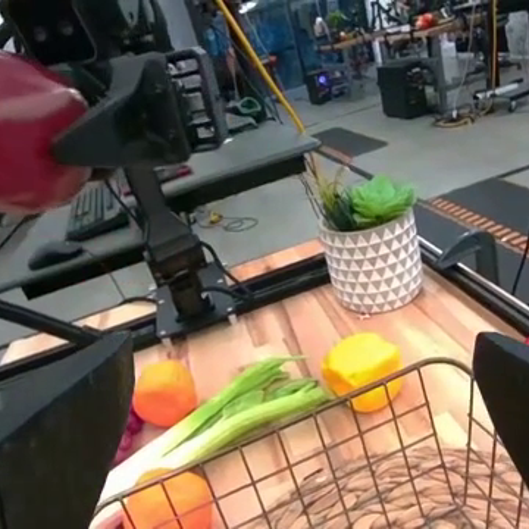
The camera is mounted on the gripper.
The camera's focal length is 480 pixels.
Are the gripper fingertips closer than 40 inches to the yellow fruit at pixel (363,359)?
[A] Yes
[B] No
[A] Yes
